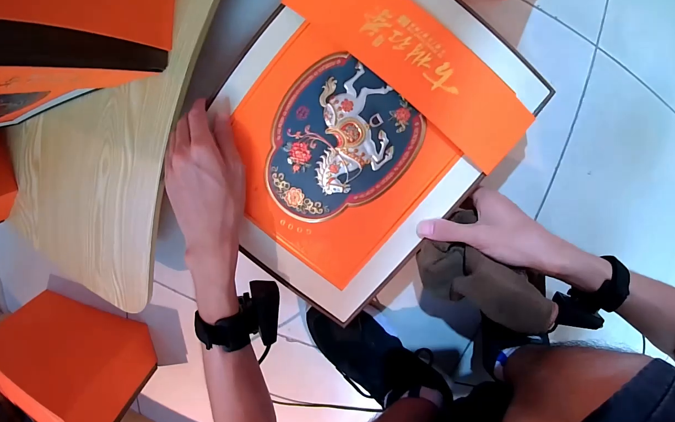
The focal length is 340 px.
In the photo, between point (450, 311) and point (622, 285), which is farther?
point (450, 311)

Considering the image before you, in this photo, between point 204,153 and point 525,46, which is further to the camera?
point 525,46

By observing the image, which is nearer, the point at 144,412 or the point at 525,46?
the point at 525,46

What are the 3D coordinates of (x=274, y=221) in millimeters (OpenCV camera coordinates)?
(-67, 11, 355)

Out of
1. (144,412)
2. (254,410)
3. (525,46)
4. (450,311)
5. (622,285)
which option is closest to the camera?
(622,285)

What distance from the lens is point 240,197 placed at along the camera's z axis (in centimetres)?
31.4

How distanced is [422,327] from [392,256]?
19.8 cm

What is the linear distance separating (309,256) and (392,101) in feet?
0.594

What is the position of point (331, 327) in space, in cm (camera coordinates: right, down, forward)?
(-1.1, 15.7, 43.8)

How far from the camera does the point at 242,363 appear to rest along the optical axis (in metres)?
0.313

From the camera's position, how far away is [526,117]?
0.951 feet

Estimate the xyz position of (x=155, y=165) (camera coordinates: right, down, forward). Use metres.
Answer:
(-0.208, -0.051, 0.343)

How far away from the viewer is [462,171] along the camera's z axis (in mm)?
317

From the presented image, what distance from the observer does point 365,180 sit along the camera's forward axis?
331 mm

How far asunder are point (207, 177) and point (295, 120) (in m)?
0.101

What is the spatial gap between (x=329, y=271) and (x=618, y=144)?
46.2 cm

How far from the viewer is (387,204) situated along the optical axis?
33.6cm

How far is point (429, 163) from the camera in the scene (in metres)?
0.320

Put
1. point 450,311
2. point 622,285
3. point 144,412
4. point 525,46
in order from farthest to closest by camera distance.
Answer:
point 144,412 > point 450,311 > point 525,46 > point 622,285

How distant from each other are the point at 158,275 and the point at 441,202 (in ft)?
1.575

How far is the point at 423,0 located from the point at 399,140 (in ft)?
0.472

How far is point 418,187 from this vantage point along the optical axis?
32.6 centimetres

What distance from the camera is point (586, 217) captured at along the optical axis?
0.408 metres
